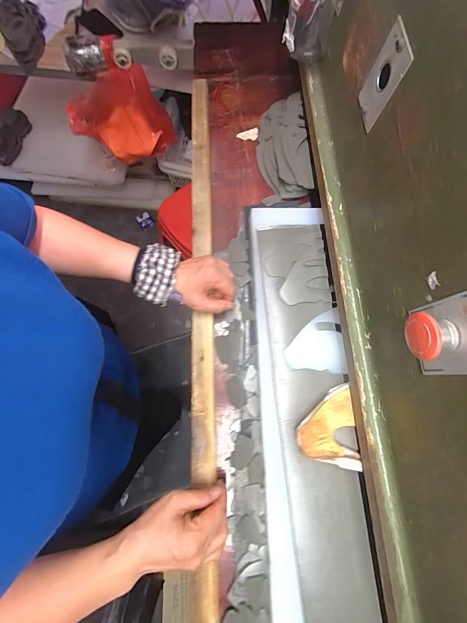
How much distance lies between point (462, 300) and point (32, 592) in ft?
1.547

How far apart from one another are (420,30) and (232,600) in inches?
25.54

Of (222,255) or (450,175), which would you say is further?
(222,255)

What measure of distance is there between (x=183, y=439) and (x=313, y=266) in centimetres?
100.6

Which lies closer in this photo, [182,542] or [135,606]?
[182,542]

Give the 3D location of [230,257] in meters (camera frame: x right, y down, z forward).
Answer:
(-0.005, -0.099, 0.498)

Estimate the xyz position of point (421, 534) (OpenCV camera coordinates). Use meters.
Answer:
(0.182, 0.210, 0.313)

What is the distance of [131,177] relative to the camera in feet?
4.213

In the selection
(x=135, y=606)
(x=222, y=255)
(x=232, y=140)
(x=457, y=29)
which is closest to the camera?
(x=457, y=29)

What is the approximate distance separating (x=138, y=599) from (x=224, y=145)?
3.489 ft

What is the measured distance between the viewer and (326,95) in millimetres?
452

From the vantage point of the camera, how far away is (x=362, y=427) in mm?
378

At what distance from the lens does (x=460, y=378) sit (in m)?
0.243

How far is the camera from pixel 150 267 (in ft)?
1.327

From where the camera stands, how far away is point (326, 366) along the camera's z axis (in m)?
0.430

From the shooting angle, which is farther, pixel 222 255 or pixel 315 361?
pixel 222 255

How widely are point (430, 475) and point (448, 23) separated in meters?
0.390

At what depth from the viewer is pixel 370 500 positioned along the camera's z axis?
1.175 feet

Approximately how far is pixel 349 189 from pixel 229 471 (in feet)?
1.414

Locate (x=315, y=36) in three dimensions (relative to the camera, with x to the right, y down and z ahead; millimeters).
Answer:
(127, -432, 412)

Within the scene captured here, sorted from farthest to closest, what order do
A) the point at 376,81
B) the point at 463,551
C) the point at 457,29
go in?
the point at 376,81, the point at 463,551, the point at 457,29

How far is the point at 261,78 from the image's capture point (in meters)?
0.595

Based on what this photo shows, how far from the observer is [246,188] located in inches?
20.99
